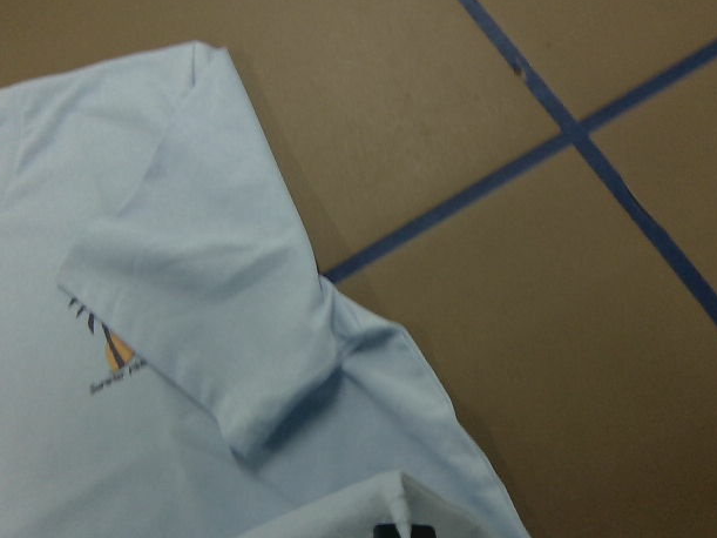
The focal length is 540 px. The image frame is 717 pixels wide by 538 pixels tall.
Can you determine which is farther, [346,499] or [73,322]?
[73,322]

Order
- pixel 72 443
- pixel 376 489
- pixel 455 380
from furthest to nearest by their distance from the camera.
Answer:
pixel 72 443 > pixel 455 380 > pixel 376 489

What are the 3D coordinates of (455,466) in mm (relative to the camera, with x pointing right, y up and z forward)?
(49, -99, 273)

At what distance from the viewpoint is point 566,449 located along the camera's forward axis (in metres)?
0.268

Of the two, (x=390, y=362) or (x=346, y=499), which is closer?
(x=346, y=499)

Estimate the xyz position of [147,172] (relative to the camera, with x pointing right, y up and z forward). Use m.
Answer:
(-0.137, 0.063, 0.350)

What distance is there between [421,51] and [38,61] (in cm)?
28.7

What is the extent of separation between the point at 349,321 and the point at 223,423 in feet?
0.290

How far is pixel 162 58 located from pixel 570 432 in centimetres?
35.2

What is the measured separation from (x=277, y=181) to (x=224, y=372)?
118 millimetres

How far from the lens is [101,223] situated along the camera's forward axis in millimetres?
346

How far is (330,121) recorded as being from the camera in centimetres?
34.5

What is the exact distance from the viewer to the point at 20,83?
39.9 cm

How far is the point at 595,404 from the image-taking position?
0.890 feet

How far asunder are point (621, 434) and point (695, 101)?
0.190 metres

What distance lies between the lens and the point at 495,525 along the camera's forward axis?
0.854 ft

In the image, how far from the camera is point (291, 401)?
0.294 meters

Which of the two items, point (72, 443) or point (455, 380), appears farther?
point (72, 443)

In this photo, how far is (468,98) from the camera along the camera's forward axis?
332 mm

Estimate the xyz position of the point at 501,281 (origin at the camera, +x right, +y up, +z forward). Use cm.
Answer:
(7.8, -0.7, 29.7)

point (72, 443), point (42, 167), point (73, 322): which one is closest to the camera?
point (72, 443)

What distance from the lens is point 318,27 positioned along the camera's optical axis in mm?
367

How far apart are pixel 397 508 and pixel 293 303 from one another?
0.149 m
